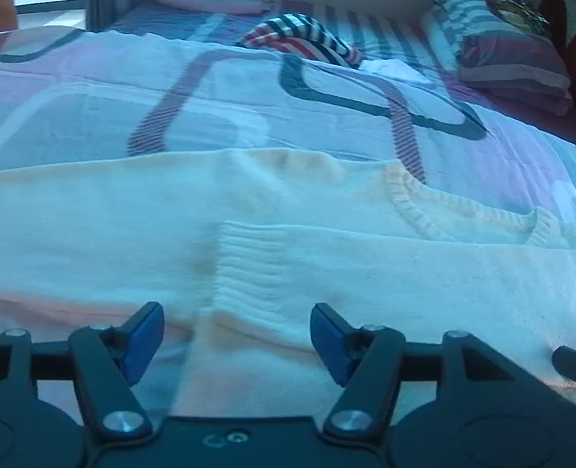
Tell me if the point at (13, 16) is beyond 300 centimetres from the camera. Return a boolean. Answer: false
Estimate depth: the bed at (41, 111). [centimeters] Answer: 30.7
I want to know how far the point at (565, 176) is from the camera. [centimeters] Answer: 38.2
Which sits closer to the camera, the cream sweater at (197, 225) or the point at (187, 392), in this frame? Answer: point at (187, 392)
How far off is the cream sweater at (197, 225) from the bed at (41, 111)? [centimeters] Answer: 21.9
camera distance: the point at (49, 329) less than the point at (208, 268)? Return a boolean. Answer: true
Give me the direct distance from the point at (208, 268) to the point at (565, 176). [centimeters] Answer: 43.1
